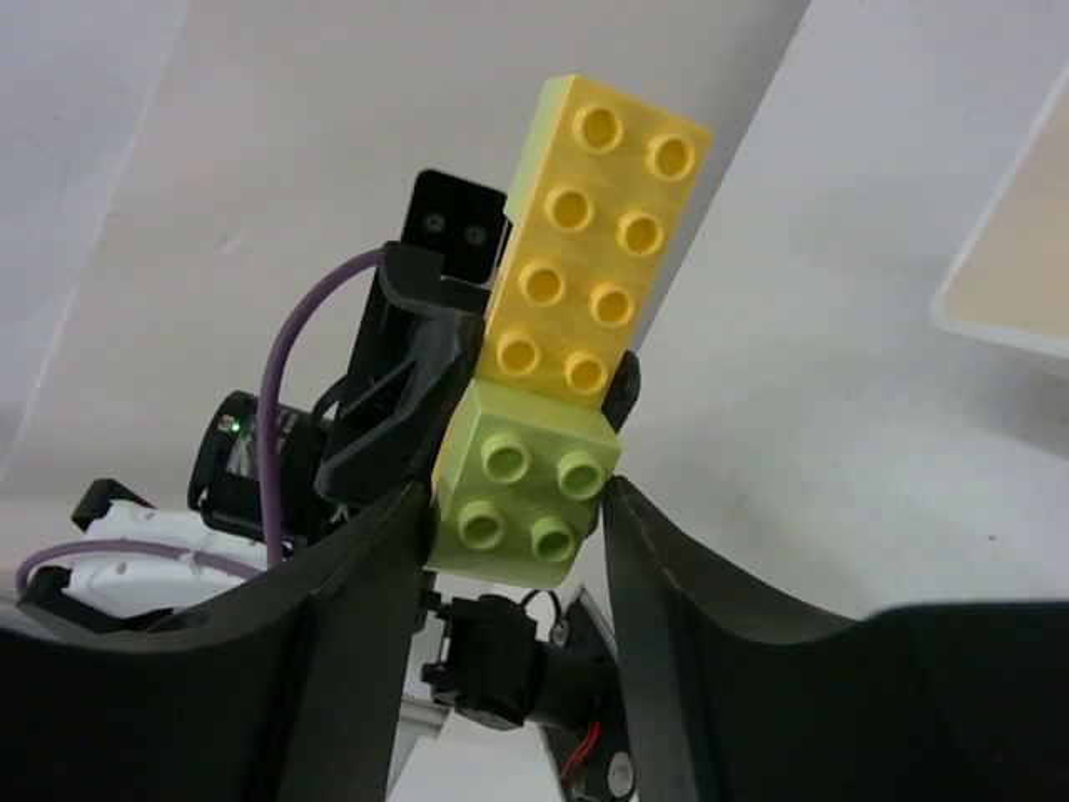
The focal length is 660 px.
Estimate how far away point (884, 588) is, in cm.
34.5
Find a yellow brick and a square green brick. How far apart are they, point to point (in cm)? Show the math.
Yellow brick: pixel (610, 166), depth ≈ 13.0 cm
Square green brick: pixel (525, 466), depth ≈ 12.9 cm
Difference in the image plane ≈ 6.2 cm
Depth difference = 13.0 − 12.9 = 0.1 cm
Distance = √(difference in the image plane² + depth difference²) = √(6.2² + 0.1²) = 6.2 cm
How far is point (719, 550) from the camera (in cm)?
48.0
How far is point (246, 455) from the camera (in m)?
0.28
